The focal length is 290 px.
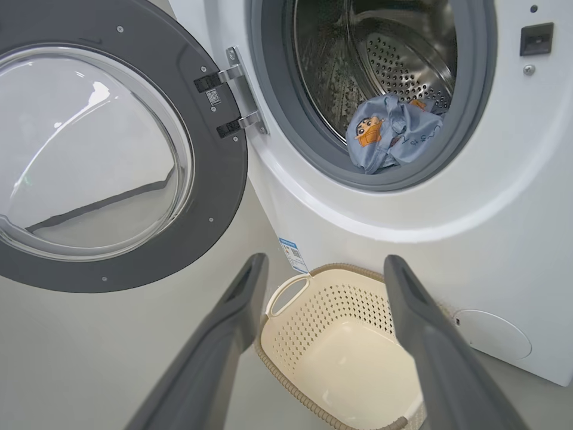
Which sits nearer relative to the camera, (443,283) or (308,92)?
(443,283)

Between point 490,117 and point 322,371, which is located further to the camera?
point 322,371

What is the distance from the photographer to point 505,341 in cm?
34.5

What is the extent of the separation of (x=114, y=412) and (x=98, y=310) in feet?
1.279

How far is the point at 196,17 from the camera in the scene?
1.363 ft

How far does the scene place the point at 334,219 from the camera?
18.69 inches

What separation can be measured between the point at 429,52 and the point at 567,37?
41.8 cm

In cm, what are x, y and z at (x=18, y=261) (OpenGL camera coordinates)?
(-36.6, -6.3, -42.6)

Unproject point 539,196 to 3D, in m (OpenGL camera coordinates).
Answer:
(0.218, 0.016, -0.227)

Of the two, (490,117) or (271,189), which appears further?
(271,189)

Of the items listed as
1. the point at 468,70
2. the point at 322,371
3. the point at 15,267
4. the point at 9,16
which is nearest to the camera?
the point at 468,70

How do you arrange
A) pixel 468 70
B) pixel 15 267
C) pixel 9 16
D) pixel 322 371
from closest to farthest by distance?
pixel 468 70, pixel 9 16, pixel 15 267, pixel 322 371

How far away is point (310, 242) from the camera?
1.881 ft

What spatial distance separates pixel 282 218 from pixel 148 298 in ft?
1.634

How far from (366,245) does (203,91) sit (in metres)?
0.332

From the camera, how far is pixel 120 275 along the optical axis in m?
0.500

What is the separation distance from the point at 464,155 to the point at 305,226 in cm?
31.9

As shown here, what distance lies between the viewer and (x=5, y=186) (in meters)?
0.378

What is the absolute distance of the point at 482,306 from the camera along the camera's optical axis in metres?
0.342

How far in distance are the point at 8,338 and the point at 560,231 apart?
1216 mm

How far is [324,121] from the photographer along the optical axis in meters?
0.473

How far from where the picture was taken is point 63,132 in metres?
0.379

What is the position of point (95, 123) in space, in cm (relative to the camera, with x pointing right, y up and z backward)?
(-23.8, 11.4, -38.6)
